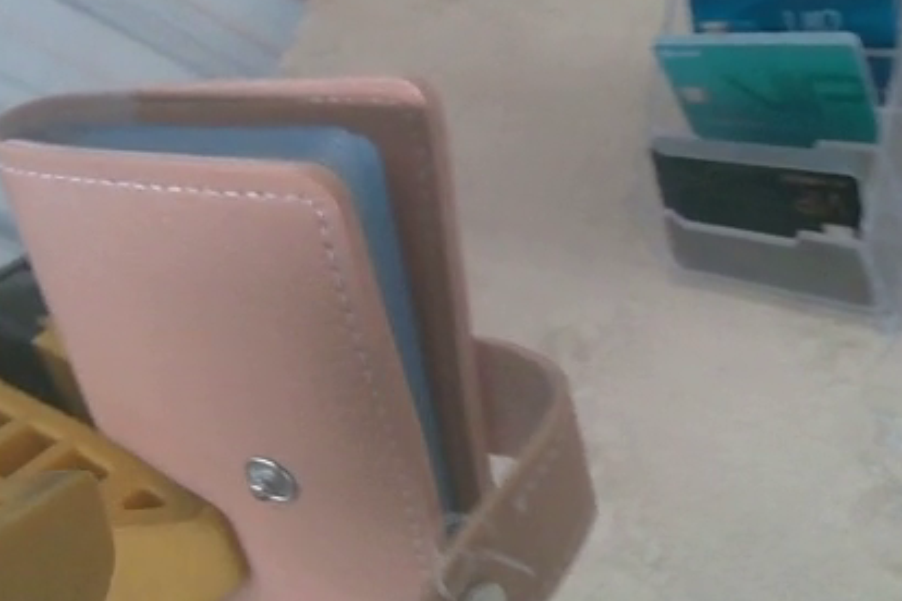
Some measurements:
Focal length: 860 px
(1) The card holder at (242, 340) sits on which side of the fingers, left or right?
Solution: Pretty sure it's left.
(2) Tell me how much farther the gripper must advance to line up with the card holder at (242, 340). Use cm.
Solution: About 2.5 centimeters along the axis.
